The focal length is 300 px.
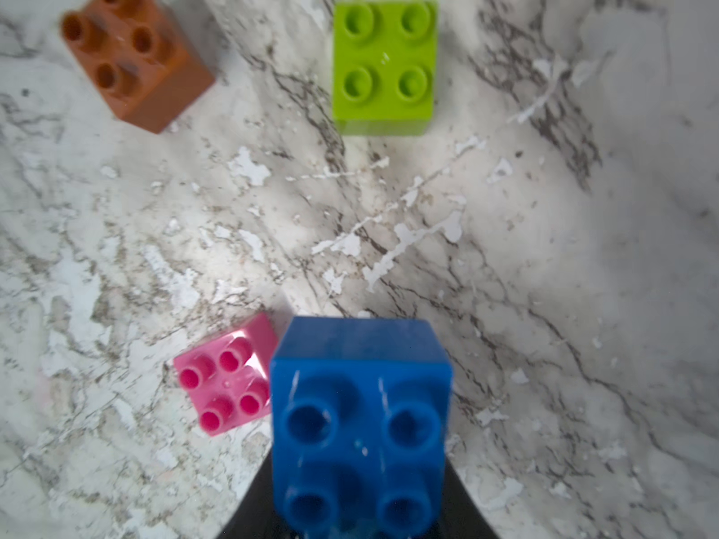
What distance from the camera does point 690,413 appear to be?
125mm

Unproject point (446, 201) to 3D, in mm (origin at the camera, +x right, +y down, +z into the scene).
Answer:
(33, -24, 117)

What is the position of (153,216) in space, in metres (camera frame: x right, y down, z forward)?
(-0.085, -0.020, 0.121)

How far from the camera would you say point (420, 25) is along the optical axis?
9.1 centimetres

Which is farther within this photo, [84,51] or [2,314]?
[2,314]

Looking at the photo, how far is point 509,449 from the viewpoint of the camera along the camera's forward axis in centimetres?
13.0

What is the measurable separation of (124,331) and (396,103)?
14.0cm

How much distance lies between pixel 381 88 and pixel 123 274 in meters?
0.124

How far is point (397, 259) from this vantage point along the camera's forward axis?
4.73 inches

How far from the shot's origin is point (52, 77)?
11.4 centimetres

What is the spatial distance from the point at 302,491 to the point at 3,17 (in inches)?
7.55

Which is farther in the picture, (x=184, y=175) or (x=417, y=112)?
(x=184, y=175)

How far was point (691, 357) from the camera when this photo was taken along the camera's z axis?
0.401 feet

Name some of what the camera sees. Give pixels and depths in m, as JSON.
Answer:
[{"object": "blue brick", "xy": [360, 419], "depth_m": 0.062}, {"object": "pink brick", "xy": [227, 373], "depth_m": 0.104}, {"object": "green brick", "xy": [384, 60], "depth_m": 0.094}, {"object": "orange brick", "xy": [131, 55], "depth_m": 0.094}]

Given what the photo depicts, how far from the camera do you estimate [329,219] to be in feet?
0.390

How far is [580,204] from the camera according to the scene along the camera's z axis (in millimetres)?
116

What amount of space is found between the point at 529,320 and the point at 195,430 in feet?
0.490
